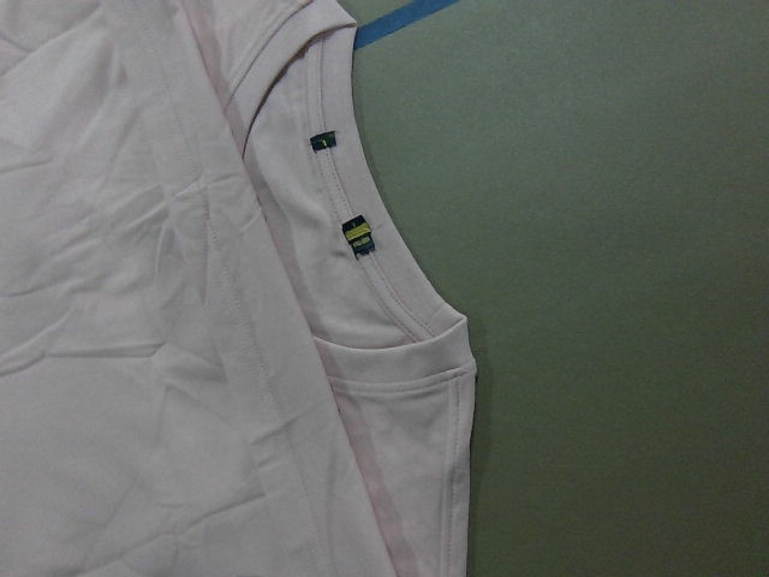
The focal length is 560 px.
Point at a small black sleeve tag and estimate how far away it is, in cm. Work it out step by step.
Location: (356, 228)
Opposite edges: (351, 219), (367, 251)
Size in pixels = √((367 - 351)² + (251 - 219)²) = 36 px
Physical size ≈ 1.8 cm
Distance from the camera = focal length · physical size / size in pixels = 560 · 1.8 / 36 = 28.0 cm
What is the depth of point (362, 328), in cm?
26.6
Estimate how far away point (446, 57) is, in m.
0.263
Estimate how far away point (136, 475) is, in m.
0.288
